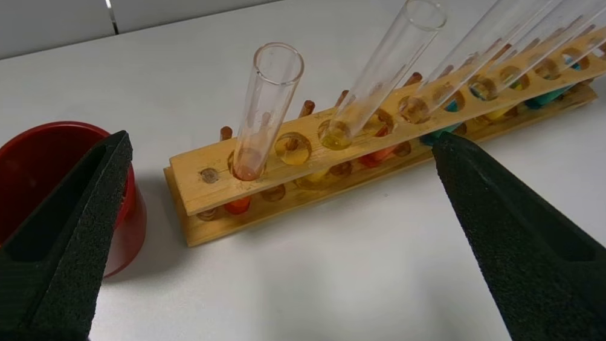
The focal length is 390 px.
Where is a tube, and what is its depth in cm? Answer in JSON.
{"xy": [422, 17], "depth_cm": 15.5}
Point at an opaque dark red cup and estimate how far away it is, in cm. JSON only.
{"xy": [27, 167], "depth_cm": 23.3}
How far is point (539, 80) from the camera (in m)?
0.28
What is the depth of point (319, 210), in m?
0.31
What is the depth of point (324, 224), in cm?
30.8
